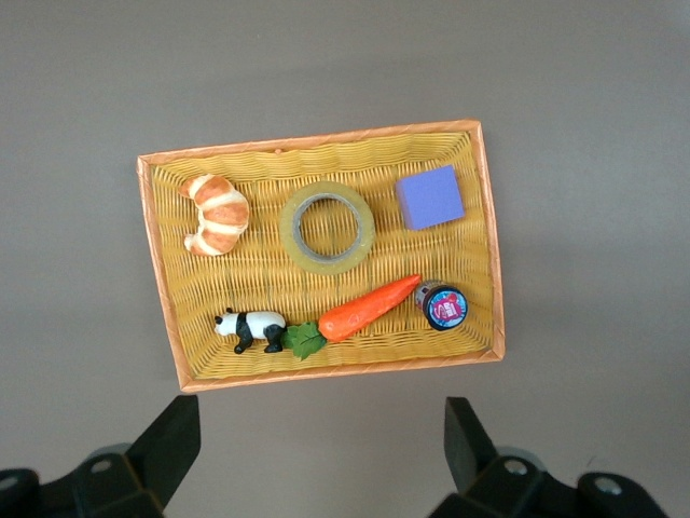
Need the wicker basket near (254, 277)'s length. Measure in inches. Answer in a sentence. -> That's around 15.7 inches.
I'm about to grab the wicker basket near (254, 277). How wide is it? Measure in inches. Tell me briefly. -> Roughly 10.9 inches.
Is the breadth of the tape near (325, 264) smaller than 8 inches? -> Yes.
